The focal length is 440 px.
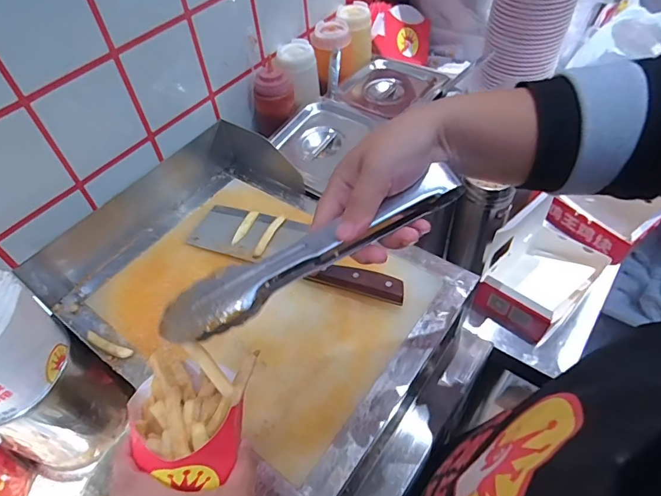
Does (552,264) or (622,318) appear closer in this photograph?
(552,264)

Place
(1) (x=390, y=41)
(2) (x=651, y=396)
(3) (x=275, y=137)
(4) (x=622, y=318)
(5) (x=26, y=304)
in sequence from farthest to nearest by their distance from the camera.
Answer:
1. (4) (x=622, y=318)
2. (1) (x=390, y=41)
3. (3) (x=275, y=137)
4. (5) (x=26, y=304)
5. (2) (x=651, y=396)

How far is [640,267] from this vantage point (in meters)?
0.927

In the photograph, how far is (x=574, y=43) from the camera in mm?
829

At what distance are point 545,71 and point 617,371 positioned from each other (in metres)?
0.693

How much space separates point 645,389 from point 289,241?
0.416 m

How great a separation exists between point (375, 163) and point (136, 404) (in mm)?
258

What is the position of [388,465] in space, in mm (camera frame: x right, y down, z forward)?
(67, 251, 506)

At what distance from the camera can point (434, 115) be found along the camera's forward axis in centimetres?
31.1

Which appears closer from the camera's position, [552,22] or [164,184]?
[164,184]

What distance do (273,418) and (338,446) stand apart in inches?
2.73

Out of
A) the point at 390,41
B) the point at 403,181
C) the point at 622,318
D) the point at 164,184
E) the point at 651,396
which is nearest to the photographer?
the point at 651,396

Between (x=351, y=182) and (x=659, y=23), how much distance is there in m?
0.778

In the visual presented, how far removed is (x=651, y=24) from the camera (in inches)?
30.02

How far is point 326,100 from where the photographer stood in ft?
2.420

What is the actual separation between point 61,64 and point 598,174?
27.21 inches

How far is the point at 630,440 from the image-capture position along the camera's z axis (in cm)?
17.5

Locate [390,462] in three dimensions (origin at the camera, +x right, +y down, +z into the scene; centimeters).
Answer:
(7.0, 24.9, 50.8)

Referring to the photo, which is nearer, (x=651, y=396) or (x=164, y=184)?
(x=651, y=396)

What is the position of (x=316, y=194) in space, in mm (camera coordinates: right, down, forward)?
(-22, -77, 630)

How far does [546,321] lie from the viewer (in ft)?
1.881

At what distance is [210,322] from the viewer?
299 millimetres

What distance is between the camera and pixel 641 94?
0.306 metres
